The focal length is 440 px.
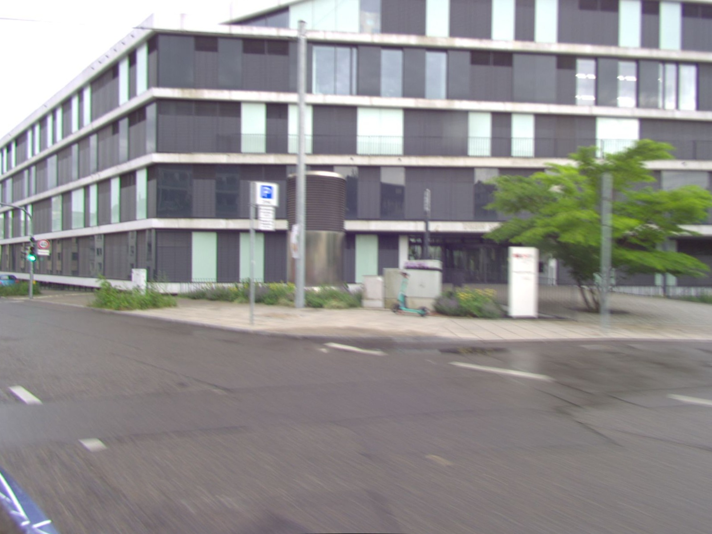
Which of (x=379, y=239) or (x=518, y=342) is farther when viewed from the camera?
(x=379, y=239)

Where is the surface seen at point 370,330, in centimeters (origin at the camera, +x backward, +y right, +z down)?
(-1028, 32, 143)

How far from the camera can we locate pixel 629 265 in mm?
13139

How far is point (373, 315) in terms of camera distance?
43.5ft

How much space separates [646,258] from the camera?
40.7 feet

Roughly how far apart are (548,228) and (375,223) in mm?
12700

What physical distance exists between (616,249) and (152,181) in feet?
76.7

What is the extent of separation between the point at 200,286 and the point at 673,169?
27676 millimetres

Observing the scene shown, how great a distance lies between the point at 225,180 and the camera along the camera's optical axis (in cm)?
2533

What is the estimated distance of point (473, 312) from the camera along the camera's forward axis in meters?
12.8

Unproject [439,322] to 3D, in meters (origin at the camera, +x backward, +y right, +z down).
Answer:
(-11.75, 2.22, 1.43)

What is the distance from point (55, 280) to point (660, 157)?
41.7 metres

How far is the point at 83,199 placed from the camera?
33.4 meters

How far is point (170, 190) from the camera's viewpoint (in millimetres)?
25320

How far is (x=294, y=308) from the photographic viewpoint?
53.5 ft

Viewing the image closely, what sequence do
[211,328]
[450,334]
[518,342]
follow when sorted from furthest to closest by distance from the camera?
[211,328] > [450,334] > [518,342]

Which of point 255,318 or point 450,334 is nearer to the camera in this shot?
point 450,334

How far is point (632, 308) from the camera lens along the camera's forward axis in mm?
16661

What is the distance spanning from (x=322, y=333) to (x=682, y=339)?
800 centimetres

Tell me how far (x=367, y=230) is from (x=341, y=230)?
5858 mm

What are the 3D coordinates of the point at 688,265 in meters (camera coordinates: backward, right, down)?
(-12.69, 9.52, -0.04)

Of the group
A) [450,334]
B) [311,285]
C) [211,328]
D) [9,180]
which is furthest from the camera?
[9,180]

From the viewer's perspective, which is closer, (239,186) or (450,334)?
(450,334)
